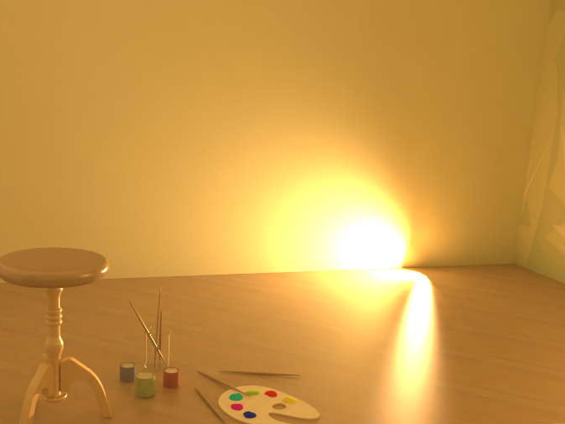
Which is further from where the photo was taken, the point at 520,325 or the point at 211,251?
the point at 211,251

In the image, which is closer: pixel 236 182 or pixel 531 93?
pixel 236 182

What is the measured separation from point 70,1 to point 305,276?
2.00 metres

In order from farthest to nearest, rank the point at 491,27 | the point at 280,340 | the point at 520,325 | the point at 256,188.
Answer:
the point at 491,27 > the point at 256,188 > the point at 520,325 > the point at 280,340

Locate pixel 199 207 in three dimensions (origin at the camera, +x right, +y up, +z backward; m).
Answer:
(-0.47, 0.03, -4.22)

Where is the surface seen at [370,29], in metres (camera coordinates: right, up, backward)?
(0.51, 1.06, -4.40)

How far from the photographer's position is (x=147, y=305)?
3.69 meters

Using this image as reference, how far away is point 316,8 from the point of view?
425 cm

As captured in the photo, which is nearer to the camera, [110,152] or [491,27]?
[110,152]

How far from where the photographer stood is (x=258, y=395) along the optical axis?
271 centimetres

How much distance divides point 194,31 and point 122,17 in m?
0.39

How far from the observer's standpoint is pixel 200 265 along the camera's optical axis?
14.1ft

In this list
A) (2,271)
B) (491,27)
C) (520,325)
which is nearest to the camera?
(2,271)

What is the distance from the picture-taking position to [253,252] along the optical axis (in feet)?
14.4

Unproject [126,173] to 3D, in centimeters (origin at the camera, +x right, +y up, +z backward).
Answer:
(-85, 21, -403)

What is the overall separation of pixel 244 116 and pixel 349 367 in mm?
1736

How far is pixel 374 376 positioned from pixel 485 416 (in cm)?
48

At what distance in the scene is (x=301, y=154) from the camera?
4392mm

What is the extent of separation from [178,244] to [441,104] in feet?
6.08

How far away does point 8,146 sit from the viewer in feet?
12.4

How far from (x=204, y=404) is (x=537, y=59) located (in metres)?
3.40

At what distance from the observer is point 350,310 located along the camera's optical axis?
3829 millimetres

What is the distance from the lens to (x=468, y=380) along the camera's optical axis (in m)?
3.00
